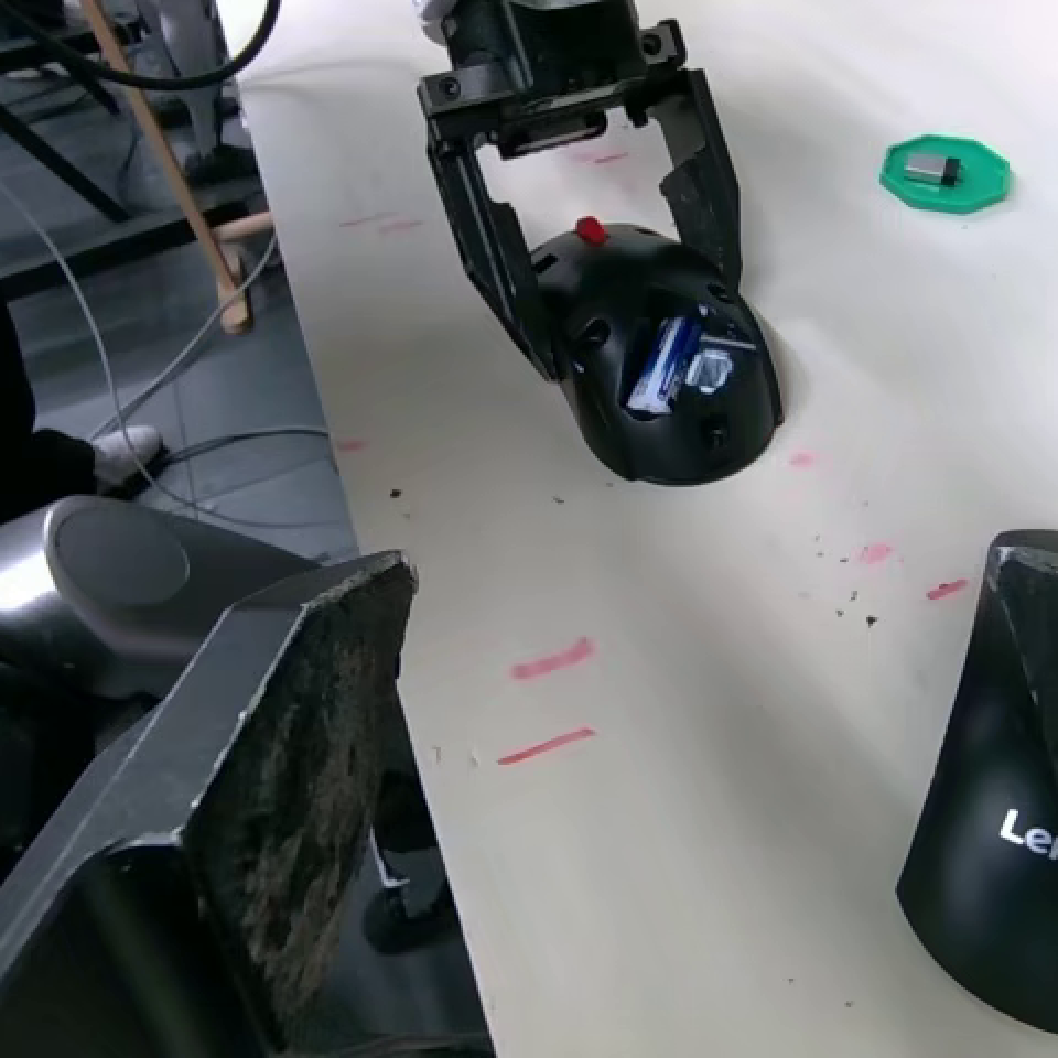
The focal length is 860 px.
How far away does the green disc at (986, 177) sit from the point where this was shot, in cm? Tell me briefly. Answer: The distance between the lens and the green disc at (986, 177) is 31.0 centimetres.
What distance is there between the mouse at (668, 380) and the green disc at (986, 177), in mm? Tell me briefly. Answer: The distance from the mouse at (668, 380) to the green disc at (986, 177) is 167 millimetres.
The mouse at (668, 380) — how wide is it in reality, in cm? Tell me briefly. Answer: The real-world width of the mouse at (668, 380) is close to 5.8 centimetres.
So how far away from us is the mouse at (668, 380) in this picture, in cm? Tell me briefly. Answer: From the lens, the mouse at (668, 380) is about 23.6 centimetres away.
